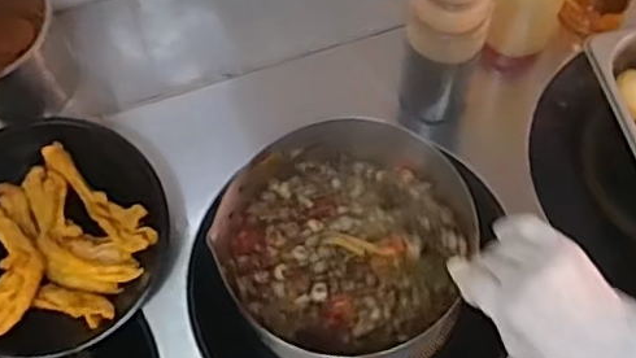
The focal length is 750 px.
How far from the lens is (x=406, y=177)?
672 mm

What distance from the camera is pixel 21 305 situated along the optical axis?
608 mm

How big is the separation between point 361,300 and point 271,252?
0.294 feet

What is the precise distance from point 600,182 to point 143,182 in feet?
1.343

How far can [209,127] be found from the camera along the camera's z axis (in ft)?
3.575

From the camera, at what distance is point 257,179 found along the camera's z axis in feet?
2.088

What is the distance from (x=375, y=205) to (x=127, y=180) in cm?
21.7

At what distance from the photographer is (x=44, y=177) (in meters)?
0.659

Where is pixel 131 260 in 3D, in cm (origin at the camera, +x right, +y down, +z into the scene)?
(-15.2, 6.9, 63.2)

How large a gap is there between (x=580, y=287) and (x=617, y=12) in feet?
1.278

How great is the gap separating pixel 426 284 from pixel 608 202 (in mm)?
193

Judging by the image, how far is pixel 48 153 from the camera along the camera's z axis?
0.649 meters

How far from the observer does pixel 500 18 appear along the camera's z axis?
2.237 ft

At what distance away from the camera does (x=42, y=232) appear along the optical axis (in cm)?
64.8

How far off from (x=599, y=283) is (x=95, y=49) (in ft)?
1.884

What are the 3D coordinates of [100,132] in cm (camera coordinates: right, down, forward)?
(-17.5, -3.5, 63.3)

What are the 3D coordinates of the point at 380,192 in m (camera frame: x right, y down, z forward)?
(0.059, 0.014, 0.682)

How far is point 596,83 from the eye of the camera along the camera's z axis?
696mm
